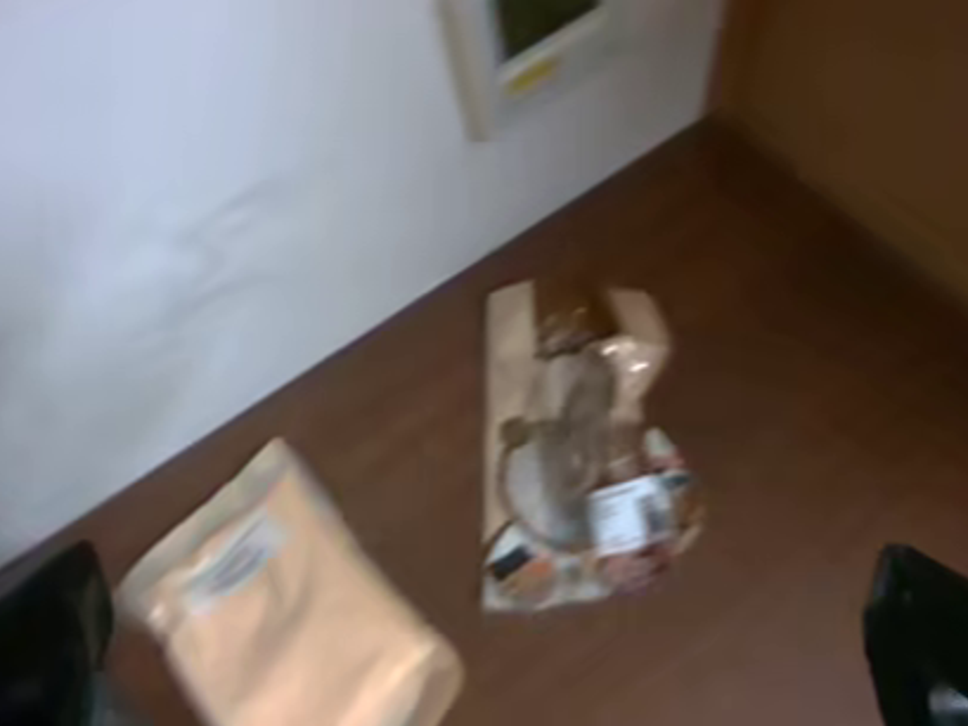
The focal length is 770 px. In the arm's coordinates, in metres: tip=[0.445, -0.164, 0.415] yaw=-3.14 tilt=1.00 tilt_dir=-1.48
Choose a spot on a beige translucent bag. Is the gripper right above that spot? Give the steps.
Beige translucent bag: at (301, 649)
Going straight down, the gripper lands: below the image
Error right in the image: about -0.175 m
Error up in the image: about 0.049 m
Image right, in the arm's axes = (cos(yaw), sin(yaw)) = (cos(-3.14), sin(-3.14)) = (-1.000, -0.002)
Image up, in the arm's axes = (-sin(yaw), cos(yaw)) = (0.002, -1.000)
Move = error right * image right + error up * image up = -0.175 * (-1.000, -0.002) + 0.049 * (0.002, -1.000) = (0.175, -0.049) m
Goal = tip + move = (0.445, -0.164) + (0.175, -0.049) = (0.620, -0.213) m
Length of the move = sqrt(0.175^2 + (-0.049)^2) = 0.182 m
Lined up (within 0.02 m)? 0.182 >= 0.02, so no
